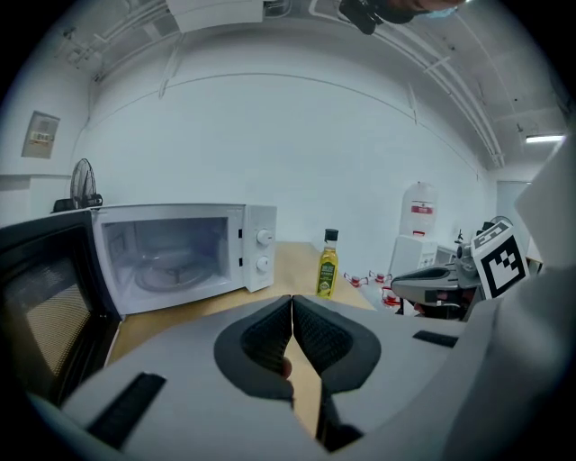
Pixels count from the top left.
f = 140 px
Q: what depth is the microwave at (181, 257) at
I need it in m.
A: 0.413 metres
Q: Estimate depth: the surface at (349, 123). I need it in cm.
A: 88.4 centimetres
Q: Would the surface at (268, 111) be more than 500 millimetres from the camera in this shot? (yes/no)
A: yes
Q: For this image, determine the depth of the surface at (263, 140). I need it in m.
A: 0.844 metres
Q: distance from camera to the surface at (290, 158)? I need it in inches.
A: 35.0 inches
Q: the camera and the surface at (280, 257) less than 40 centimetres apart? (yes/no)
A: no
